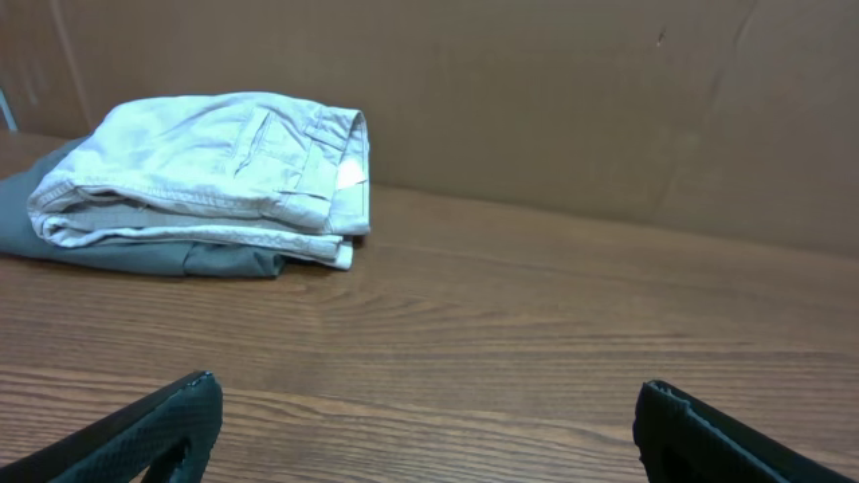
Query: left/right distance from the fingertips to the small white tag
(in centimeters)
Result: Left by 9.4 cm
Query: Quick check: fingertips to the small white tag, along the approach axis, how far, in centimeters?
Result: 42.0 cm
